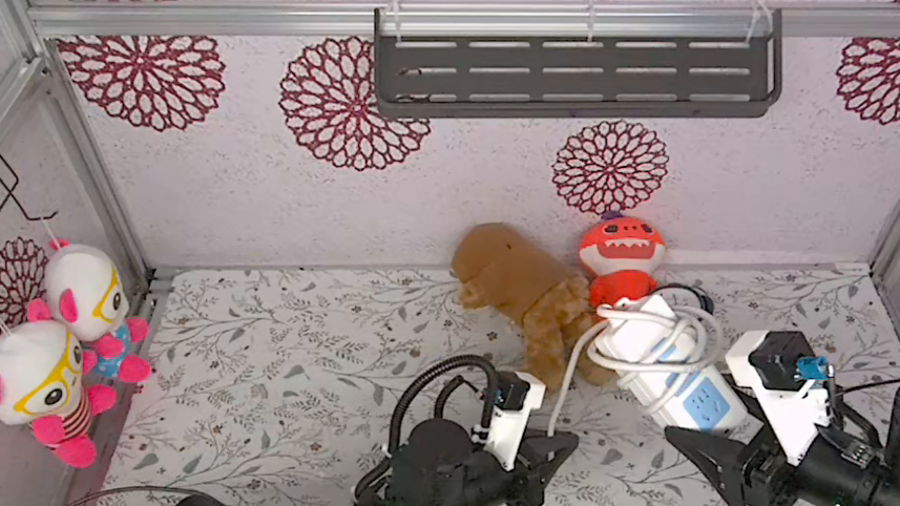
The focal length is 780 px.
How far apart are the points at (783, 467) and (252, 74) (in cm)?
82.4
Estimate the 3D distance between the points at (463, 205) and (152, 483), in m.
0.590
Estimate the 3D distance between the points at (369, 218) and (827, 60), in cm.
67.3
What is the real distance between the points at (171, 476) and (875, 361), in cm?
98.7
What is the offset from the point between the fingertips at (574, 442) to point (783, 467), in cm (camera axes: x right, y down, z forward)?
10.6, -2.1, -30.9
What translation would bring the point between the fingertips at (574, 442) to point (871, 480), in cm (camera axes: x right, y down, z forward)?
15.2, -1.7, -33.6
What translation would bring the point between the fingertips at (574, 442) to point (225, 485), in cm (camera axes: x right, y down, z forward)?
-42.7, 7.3, 14.6
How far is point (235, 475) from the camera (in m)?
1.013
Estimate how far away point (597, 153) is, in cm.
113.1
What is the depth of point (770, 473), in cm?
52.9
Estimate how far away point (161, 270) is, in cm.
127.2
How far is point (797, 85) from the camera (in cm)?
103.6
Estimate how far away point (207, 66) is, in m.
1.008
